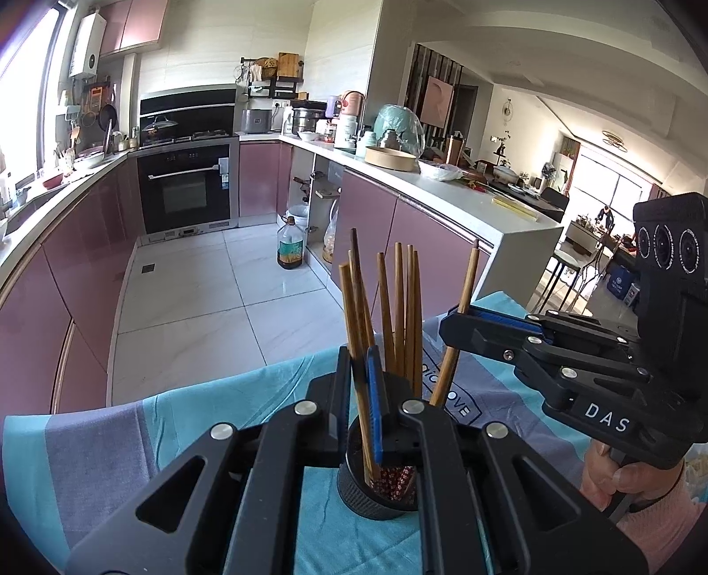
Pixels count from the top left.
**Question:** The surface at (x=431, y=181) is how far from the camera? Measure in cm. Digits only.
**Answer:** 97.0

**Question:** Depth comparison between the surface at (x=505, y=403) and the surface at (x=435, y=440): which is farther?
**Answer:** surface at (x=505, y=403)

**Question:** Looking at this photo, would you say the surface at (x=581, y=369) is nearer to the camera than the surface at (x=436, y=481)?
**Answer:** no

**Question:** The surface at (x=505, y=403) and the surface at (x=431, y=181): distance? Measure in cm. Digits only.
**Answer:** 87.4

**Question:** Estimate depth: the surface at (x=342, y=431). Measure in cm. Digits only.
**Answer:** 7.7

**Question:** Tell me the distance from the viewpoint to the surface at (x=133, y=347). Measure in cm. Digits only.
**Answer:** 101.7

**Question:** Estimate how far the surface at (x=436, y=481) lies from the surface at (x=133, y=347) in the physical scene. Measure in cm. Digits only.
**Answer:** 153.1

